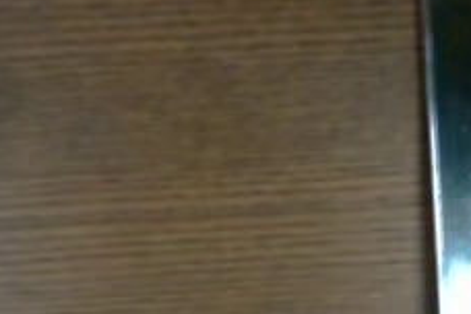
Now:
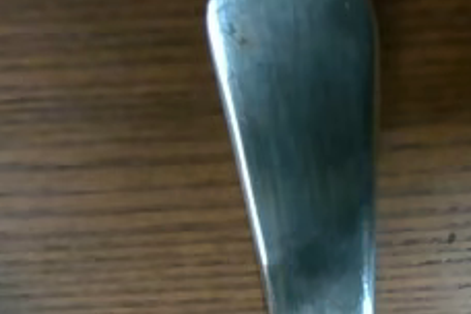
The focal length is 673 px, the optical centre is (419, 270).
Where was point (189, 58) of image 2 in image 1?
out of view
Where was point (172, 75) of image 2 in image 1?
out of view
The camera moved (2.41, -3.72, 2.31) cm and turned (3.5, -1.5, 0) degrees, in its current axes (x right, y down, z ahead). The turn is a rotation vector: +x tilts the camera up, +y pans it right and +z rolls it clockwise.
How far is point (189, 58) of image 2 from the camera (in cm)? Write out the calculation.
Match in image 1: out of view, so can't triangulate
Estimated depth ≈ 7.7 cm
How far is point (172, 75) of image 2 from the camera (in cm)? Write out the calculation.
Match in image 1: out of view, so can't triangulate
Estimated depth ≈ 7.8 cm
